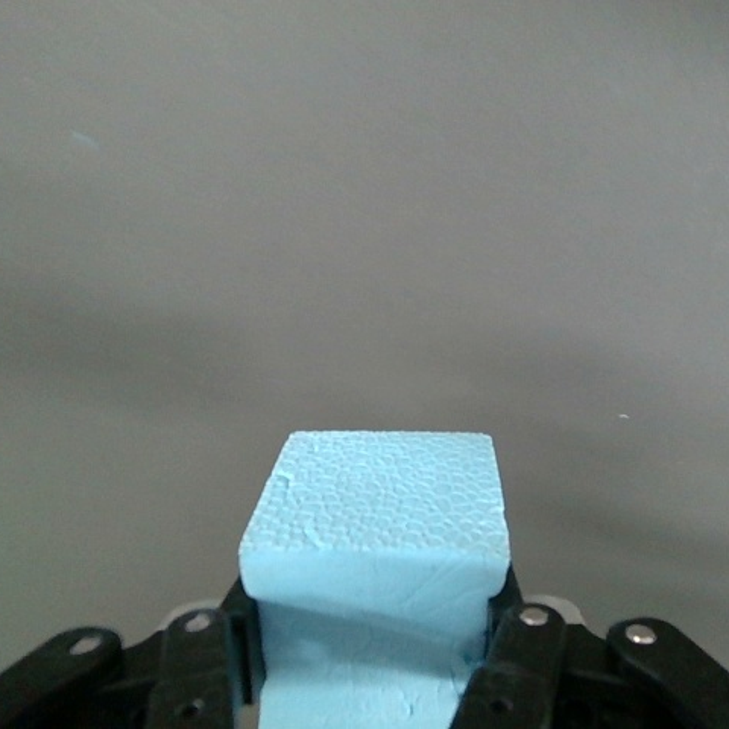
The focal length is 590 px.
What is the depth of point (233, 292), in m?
0.392
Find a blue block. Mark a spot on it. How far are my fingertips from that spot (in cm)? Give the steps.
Where the fingertips would meet: pixel (383, 593), depth ≈ 16.4 cm
Blue block: pixel (377, 550), depth ≈ 11.7 cm
Forward = object depth - fingertip depth = 11.7 - 16.4 = -4.7 cm
Right of the fingertips ≈ 0.2 cm
Down from the fingertips ≈ -2.6 cm
Total distance = √(forward² + right² + down²) = √((-4.7)² + 0.2² + (-2.6)²) = 5.4 cm
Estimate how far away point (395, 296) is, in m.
0.394
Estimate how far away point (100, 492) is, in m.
0.444
